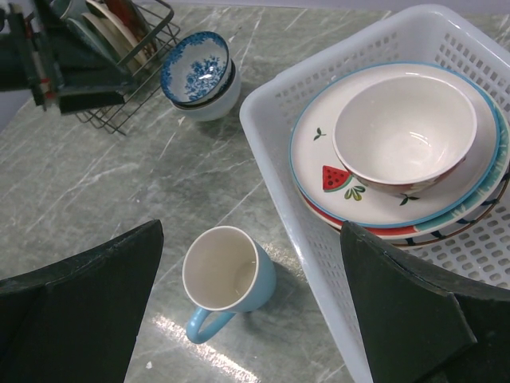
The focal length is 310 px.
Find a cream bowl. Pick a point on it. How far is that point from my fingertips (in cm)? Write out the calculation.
Where the fingertips would meet: at (249, 228), depth ~ 14.9 cm
Cream bowl: at (404, 132), depth ~ 29.6 cm
Forward = object depth - fingertip depth = 29.6 - 14.9 = 14.7 cm
Right of the fingertips ~ 14.2 cm
Down from the fingertips ~ -7.3 cm
Distance = sqrt(forward**2 + right**2 + down**2) = sqrt(14.7**2 + 14.2**2 + (-7.3)**2) = 21.7 cm
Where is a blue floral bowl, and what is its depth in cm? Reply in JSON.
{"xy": [197, 67], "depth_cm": 51.1}
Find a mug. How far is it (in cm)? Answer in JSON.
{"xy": [229, 274], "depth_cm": 38.3}
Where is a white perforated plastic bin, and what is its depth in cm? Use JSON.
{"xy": [429, 33], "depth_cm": 36.2}
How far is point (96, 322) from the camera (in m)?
0.091
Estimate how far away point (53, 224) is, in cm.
55.7
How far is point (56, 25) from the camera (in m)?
0.306
